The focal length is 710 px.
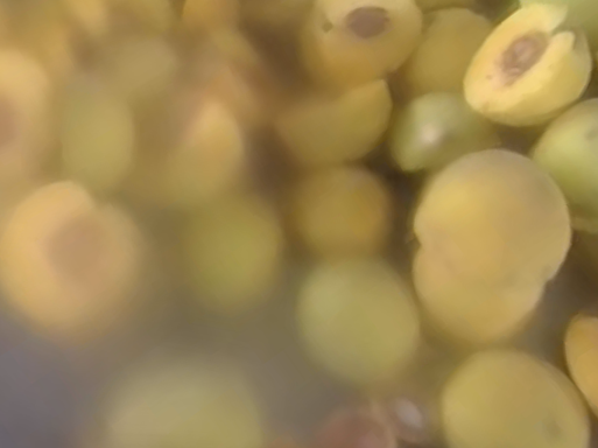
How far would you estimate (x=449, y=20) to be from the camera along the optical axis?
0.42 m

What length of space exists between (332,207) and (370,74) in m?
0.09

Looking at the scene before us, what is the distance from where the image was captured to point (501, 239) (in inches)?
12.65

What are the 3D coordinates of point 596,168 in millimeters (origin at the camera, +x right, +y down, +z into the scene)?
(143, -27, 340)

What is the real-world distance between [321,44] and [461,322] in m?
0.18

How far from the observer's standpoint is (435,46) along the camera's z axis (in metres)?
0.42

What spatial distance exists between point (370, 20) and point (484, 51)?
0.07 m

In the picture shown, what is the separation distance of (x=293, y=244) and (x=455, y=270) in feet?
0.30

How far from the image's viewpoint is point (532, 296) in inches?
13.04

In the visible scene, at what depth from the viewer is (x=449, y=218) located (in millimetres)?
329

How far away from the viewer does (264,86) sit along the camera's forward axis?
16.81 inches

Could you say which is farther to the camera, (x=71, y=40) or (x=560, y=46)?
(x=71, y=40)

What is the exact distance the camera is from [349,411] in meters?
0.33

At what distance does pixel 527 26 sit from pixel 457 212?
12.1 centimetres

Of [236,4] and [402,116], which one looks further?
[236,4]

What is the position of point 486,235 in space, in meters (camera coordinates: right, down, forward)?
(0.086, 0.005, 0.323)

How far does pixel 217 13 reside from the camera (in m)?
0.44

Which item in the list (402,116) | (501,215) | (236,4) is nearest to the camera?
(501,215)

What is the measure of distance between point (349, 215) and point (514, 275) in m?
0.10

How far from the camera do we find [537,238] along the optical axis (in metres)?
0.32

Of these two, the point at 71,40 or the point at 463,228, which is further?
the point at 71,40

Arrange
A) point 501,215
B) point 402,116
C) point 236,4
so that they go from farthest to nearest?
point 236,4, point 402,116, point 501,215

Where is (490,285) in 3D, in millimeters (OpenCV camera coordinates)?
(88, 28, 327)
